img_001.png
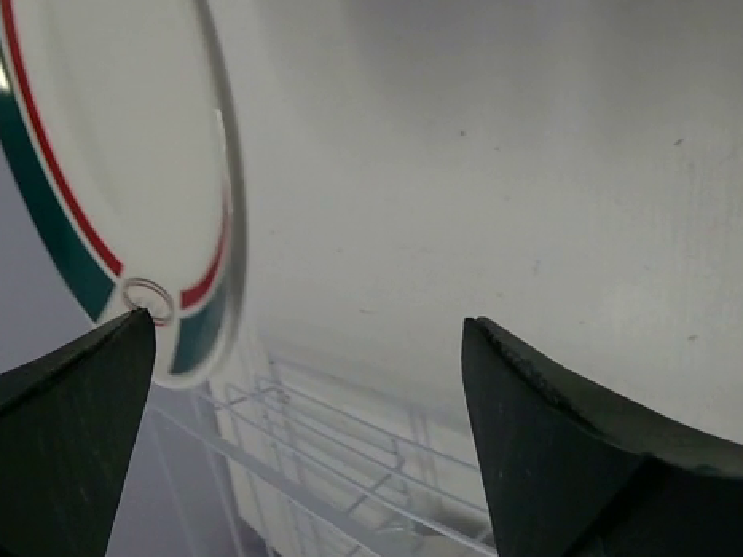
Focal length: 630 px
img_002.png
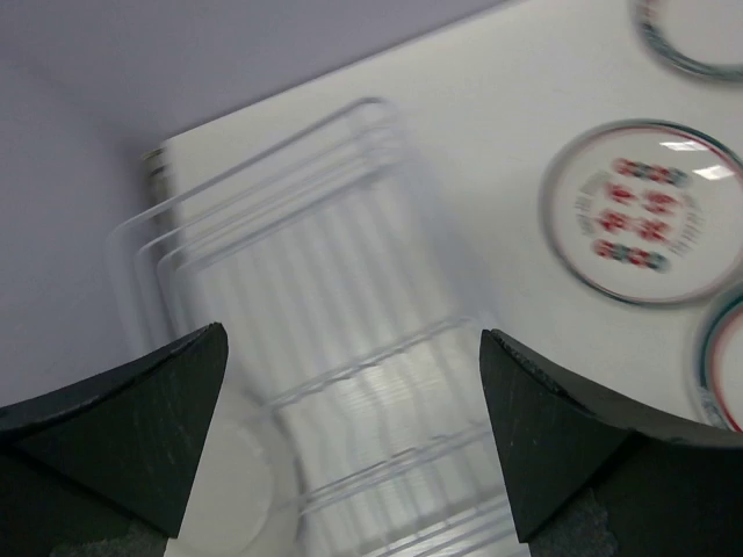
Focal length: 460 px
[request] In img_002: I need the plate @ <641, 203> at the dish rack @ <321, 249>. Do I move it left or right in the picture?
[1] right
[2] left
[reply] [2]
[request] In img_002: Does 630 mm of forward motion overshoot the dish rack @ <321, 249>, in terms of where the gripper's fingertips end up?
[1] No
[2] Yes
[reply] [2]
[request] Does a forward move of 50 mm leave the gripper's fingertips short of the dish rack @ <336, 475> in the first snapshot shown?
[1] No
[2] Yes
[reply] [2]
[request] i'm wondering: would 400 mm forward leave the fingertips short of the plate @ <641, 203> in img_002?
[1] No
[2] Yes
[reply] [1]
